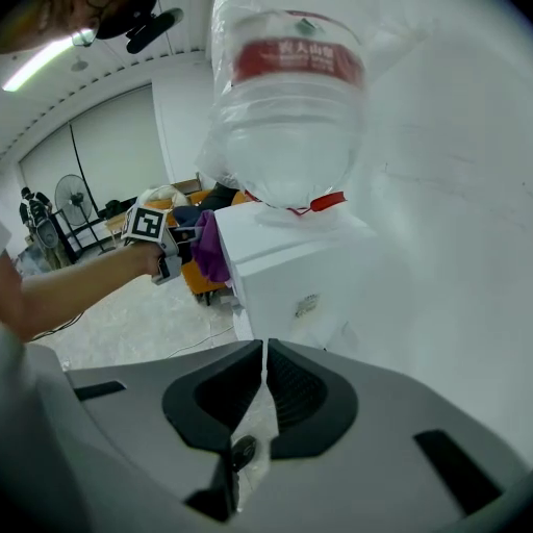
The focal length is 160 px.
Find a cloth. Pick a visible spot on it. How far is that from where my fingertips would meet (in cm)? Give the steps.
Where the fingertips would meet: pixel (259, 339), depth ~ 10.7 cm
Cloth: pixel (207, 252), depth ~ 37.2 cm
Ahead = object depth - fingertip depth = 37.2 - 10.7 = 26.5 cm
Right of the fingertips ~ -14.6 cm
Down from the fingertips ~ -8.5 cm
Straight-line distance = sqrt(ahead**2 + right**2 + down**2) = sqrt(26.5**2 + (-14.6)**2 + (-8.5)**2) = 31.4 cm
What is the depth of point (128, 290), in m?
1.31
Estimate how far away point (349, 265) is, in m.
0.28
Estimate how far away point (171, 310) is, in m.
1.14
